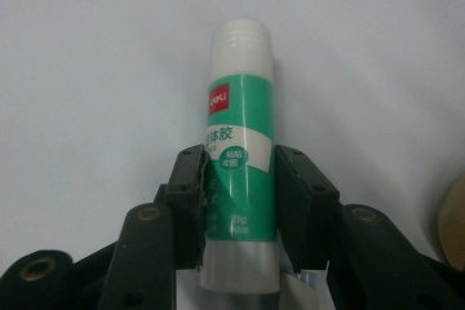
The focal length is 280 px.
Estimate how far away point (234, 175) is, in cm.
7.7
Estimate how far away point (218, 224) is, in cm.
7.7
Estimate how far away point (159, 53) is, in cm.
13.1
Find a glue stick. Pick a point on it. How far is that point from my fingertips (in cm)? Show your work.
Where the fingertips would meet: at (233, 171), depth ≈ 11.2 cm
Glue stick: at (239, 270), depth ≈ 7.4 cm
Forward = object depth − fingertip depth = 7.4 − 11.2 = -3.8 cm
Right of the fingertips ≈ -0.1 cm
Down from the fingertips ≈ 2.4 cm
Total distance = √(forward² + right² + down²) = √((-3.8)² + (-0.1)² + 2.4²) = 4.5 cm
